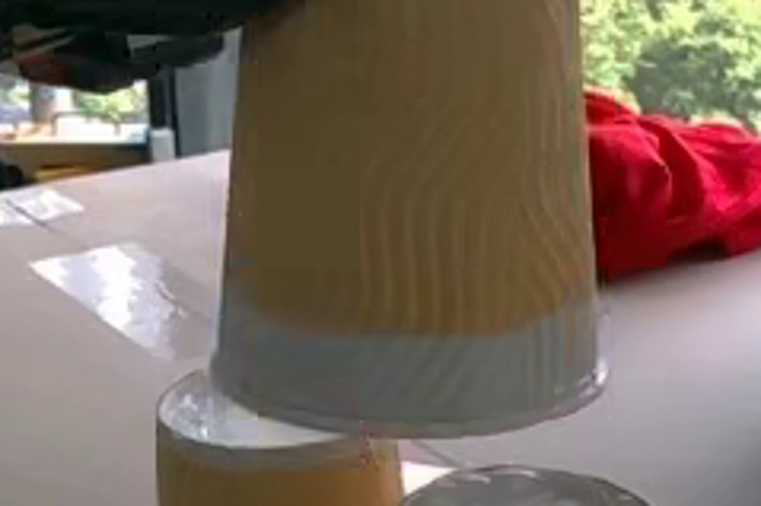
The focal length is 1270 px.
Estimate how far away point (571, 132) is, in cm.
23.3
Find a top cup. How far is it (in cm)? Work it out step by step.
Position in the image: (412, 211)
Endpoints: (234, 159), (584, 159)
Size in the image = 584 - 234 = 350 px
Real size ≈ 6.5 cm
Distance = focal length · real size / size in the image = 1270 · 6.5 / 350 = 23.6 cm
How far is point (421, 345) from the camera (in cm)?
23.0
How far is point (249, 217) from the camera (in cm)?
24.1
